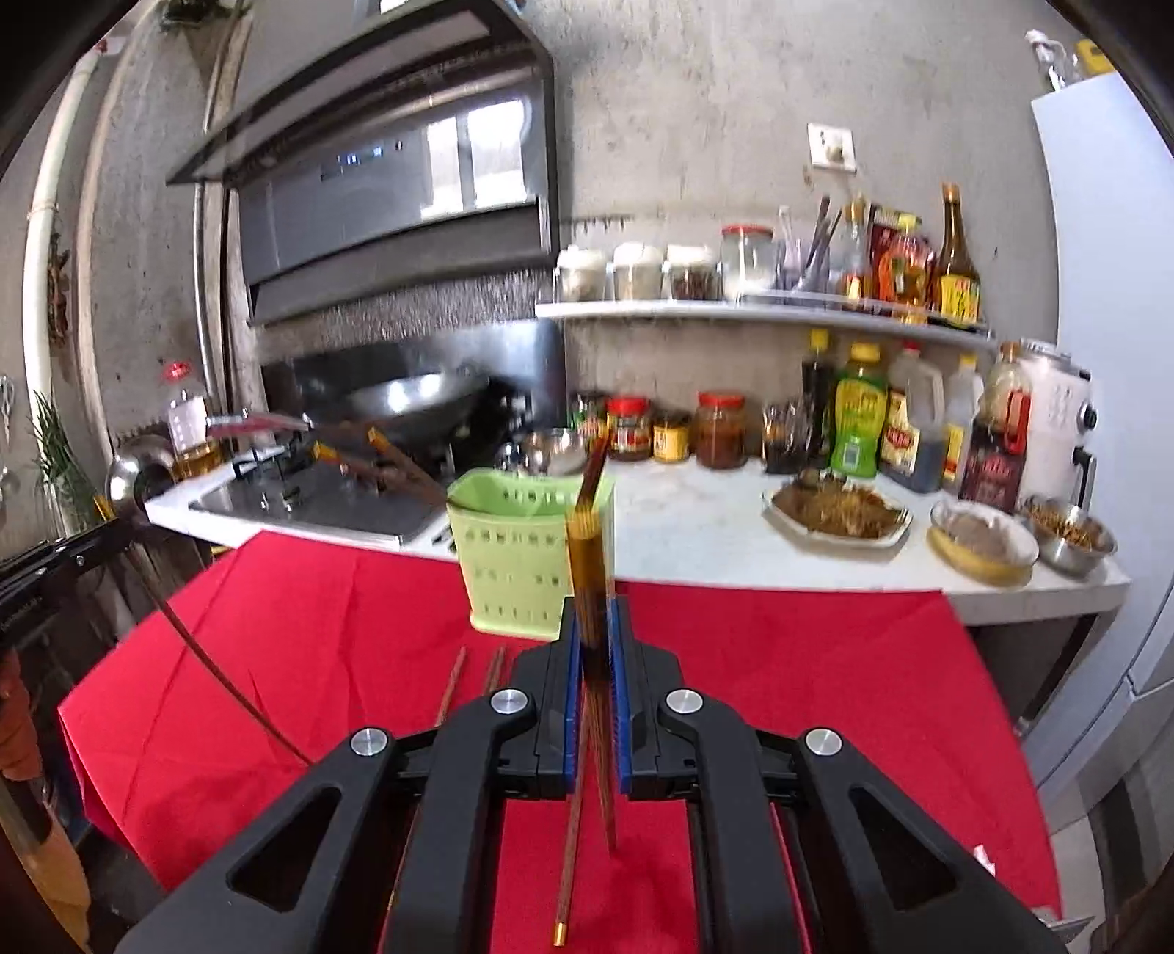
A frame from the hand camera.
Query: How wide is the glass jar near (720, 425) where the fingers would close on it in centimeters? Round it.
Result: 9 cm
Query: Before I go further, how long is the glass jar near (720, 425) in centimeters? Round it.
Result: 14 cm
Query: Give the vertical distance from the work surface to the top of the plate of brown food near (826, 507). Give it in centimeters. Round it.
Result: 4 cm
